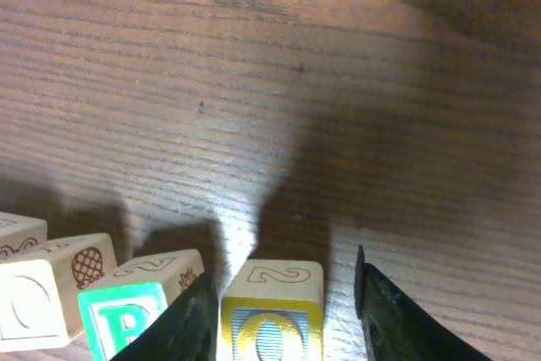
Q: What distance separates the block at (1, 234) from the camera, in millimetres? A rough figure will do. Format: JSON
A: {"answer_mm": 116}
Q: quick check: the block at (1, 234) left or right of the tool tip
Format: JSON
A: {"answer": "left"}
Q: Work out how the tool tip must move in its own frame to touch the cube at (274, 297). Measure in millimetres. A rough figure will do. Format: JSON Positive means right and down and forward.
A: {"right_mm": -2, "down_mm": -3, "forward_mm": -2}
